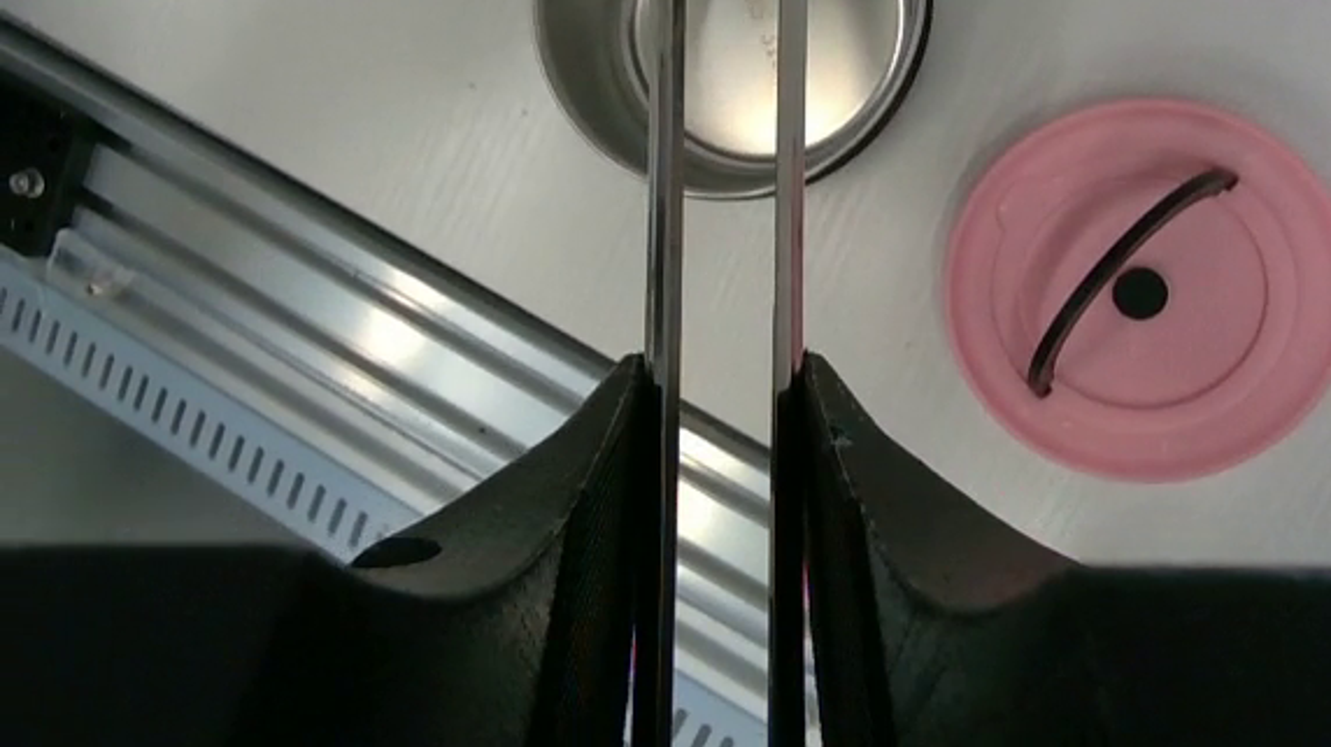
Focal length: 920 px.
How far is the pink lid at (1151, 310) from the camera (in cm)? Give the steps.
Real size ≈ 12.2 cm
Opposite edges: (1151, 101), (1151, 480)
Size in the image = 480 − 101 = 379 px
Distance from the camera = focal length × real size / size in the image = 920 × 12.2 / 379 = 29.6 cm
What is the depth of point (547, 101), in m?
0.35
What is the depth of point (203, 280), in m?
0.39
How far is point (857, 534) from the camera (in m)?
0.08
